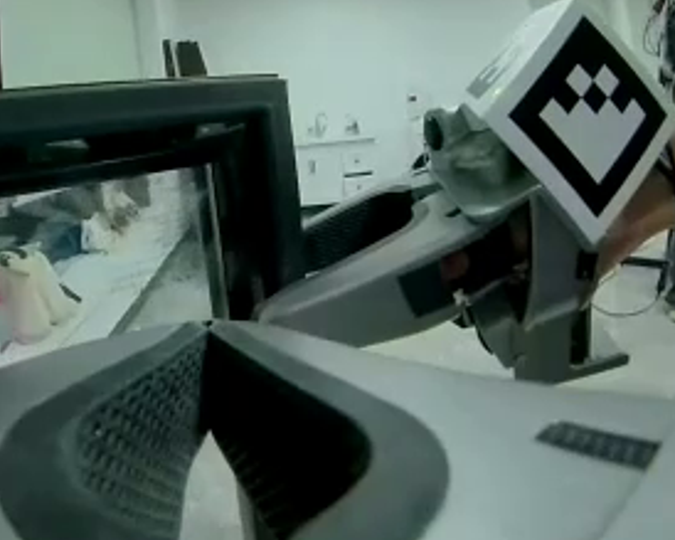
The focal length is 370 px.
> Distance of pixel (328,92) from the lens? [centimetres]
366.4 cm
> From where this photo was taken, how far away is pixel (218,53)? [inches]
128.3 in
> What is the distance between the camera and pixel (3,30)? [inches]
34.9 in
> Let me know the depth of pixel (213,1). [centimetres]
304.7 cm
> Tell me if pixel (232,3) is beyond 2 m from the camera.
yes
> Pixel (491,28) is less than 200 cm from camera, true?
no
